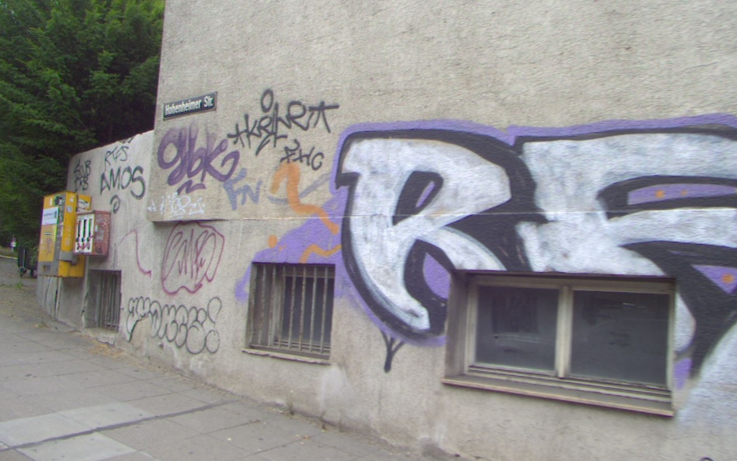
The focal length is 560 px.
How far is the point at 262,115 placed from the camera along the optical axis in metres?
5.39

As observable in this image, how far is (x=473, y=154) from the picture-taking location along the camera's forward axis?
159 inches

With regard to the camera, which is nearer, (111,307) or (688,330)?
(688,330)

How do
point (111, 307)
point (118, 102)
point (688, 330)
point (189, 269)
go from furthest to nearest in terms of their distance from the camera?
point (118, 102) > point (111, 307) > point (189, 269) > point (688, 330)

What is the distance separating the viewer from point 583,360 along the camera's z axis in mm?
3672

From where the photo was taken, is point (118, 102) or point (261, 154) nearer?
point (261, 154)

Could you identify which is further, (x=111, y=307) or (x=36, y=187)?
(x=36, y=187)

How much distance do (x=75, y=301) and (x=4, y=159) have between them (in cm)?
343

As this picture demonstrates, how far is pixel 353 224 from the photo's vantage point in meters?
4.53

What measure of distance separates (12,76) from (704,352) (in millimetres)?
8035

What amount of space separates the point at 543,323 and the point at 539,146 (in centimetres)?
119

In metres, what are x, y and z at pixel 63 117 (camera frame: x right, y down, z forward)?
(-3.90, -1.38, 7.61)

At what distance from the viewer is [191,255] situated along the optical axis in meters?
5.72

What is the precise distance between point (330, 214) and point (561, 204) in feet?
6.31

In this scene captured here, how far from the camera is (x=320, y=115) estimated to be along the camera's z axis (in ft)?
16.1

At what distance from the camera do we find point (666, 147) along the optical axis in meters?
3.36

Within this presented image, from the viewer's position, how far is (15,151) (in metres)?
8.89

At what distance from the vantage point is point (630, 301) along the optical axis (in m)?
3.59

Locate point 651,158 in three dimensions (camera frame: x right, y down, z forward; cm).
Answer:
(174, -42, 339)

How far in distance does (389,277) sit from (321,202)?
0.95 meters

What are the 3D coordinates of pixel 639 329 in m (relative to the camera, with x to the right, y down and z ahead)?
(1.78, 0.62, 3.55)

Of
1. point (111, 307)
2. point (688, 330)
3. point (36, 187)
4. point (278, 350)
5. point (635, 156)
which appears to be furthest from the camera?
point (36, 187)

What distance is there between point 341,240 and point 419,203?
778mm
